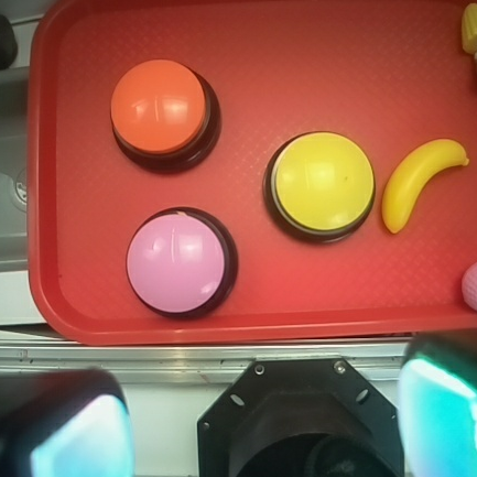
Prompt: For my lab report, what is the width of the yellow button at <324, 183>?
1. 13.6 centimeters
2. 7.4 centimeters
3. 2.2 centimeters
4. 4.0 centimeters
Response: 2

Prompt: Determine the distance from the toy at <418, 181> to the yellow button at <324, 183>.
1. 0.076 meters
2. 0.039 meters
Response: 1

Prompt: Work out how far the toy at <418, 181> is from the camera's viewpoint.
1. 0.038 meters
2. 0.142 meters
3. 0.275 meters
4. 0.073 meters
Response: 3

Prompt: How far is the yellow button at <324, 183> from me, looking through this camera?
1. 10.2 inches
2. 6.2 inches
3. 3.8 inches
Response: 1

